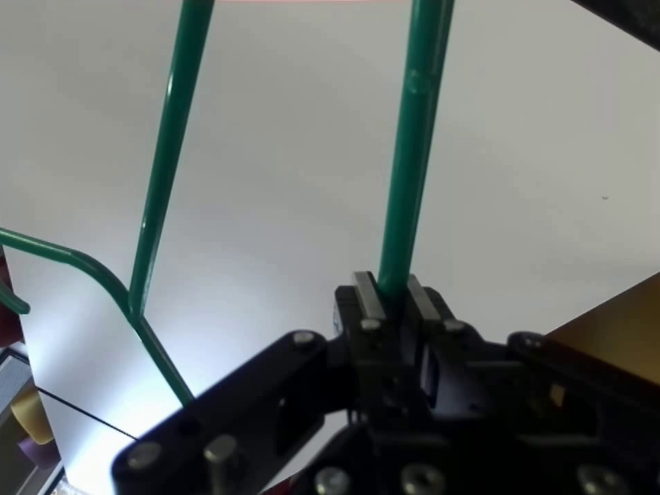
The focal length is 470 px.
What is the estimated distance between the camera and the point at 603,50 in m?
0.337

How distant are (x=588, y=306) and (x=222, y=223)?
0.415 metres

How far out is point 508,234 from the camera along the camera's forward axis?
18.43 inches

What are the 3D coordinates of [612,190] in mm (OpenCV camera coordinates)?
(232, -47, 408)

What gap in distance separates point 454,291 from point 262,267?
0.241 meters

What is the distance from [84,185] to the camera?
23.85 inches

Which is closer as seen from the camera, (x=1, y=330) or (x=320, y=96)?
(x=320, y=96)

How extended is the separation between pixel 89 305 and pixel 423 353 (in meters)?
0.870

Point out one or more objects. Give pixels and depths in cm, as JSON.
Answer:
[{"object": "bar", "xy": [417, 137], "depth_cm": 13.3}]

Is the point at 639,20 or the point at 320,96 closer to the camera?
the point at 639,20

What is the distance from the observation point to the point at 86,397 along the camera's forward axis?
126.2cm

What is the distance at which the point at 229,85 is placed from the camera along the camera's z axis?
17.23 inches

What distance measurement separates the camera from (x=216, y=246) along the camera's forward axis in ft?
2.015

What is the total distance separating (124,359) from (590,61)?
97.1cm

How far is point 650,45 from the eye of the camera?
0.329 meters

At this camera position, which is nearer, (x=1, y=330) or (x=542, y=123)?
(x=542, y=123)

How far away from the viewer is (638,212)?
0.416m

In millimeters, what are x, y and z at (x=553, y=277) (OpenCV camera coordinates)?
(222, 30, 491)
